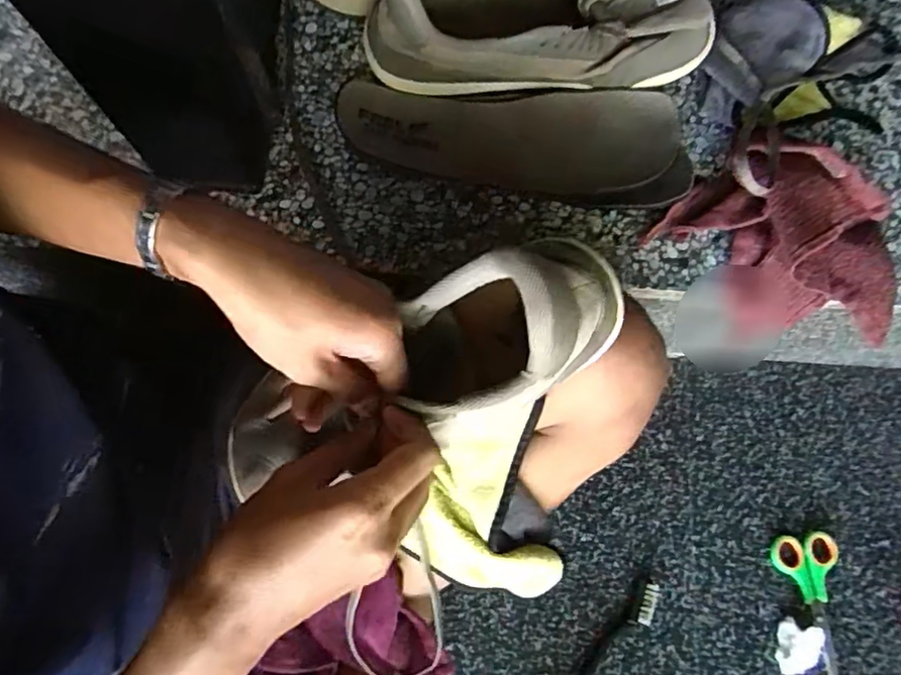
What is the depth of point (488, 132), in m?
0.49
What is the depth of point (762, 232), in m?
0.45
